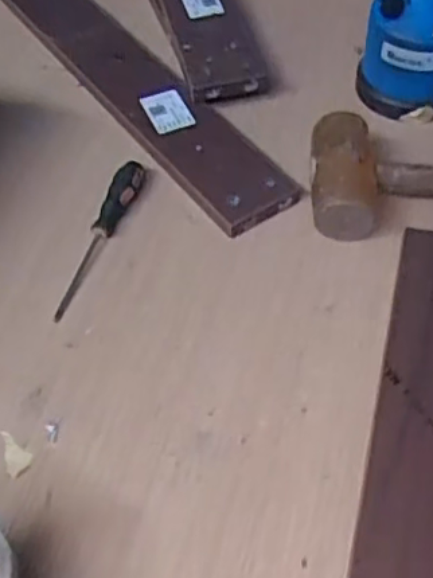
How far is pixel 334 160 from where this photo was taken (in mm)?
677

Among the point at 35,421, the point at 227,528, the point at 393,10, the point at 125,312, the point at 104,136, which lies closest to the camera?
the point at 227,528

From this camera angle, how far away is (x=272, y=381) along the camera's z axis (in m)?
0.614

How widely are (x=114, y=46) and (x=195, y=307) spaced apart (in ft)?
1.232

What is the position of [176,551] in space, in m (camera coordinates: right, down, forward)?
(-0.028, 0.184, 0.533)

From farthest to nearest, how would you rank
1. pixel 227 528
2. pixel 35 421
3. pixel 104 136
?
pixel 104 136, pixel 35 421, pixel 227 528

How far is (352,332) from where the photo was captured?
0.629 meters

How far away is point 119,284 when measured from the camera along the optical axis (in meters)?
0.687

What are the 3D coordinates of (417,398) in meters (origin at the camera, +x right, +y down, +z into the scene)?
(0.153, 0.084, 0.584)

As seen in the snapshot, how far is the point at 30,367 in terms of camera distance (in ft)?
2.084

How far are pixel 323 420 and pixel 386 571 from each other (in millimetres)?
117

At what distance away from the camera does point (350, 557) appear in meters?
0.519

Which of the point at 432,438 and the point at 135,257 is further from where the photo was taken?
the point at 135,257

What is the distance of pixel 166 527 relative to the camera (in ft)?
1.790

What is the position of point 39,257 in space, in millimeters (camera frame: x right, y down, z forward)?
(-171, -31, 730)

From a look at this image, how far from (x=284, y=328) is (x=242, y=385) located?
0.067 meters

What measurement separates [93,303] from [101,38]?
1.208 feet

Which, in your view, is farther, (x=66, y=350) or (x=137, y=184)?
(x=137, y=184)

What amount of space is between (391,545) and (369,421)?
9.1cm

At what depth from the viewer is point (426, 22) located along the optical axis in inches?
28.85

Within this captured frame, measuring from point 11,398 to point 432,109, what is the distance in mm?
512

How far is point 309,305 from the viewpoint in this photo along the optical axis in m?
0.665
